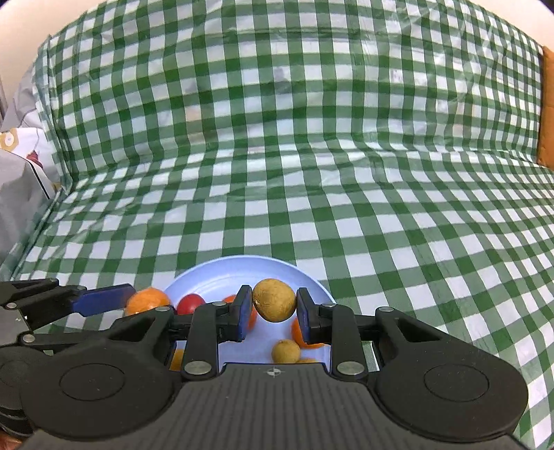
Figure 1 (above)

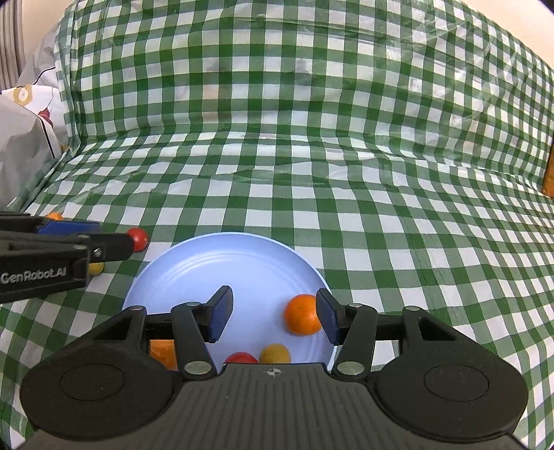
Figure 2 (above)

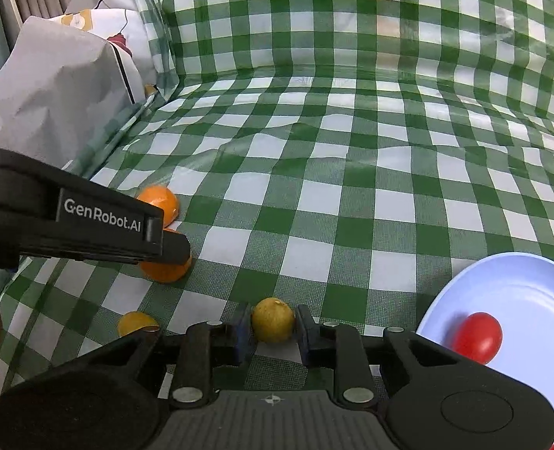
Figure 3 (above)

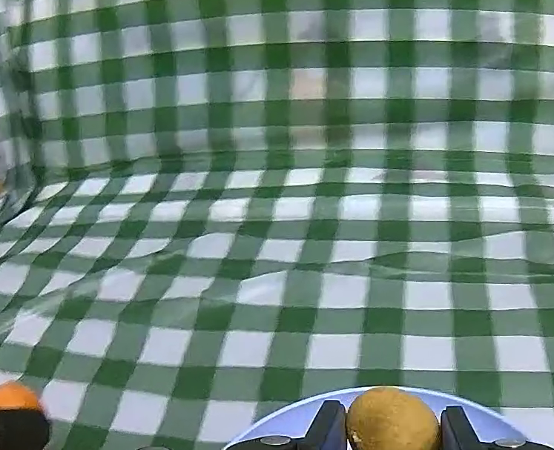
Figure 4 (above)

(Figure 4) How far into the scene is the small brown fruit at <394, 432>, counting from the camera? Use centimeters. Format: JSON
{"result_cm": 12.0}

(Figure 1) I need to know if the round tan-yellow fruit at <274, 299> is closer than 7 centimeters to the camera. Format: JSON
{"result": false}

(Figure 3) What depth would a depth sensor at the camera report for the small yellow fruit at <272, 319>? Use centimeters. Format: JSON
{"result_cm": 12.8}

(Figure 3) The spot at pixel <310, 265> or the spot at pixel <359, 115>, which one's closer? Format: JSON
{"result": "spot at pixel <310, 265>"}

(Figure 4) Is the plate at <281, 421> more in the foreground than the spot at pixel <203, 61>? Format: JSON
{"result": true}

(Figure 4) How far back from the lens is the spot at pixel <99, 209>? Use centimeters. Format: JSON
{"result_cm": 56.7}

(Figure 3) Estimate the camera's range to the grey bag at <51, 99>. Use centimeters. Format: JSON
{"result_cm": 23.9}

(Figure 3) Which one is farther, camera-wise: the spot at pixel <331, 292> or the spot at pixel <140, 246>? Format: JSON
{"result": "spot at pixel <331, 292>"}

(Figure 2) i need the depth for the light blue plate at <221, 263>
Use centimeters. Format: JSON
{"result_cm": 27.8}

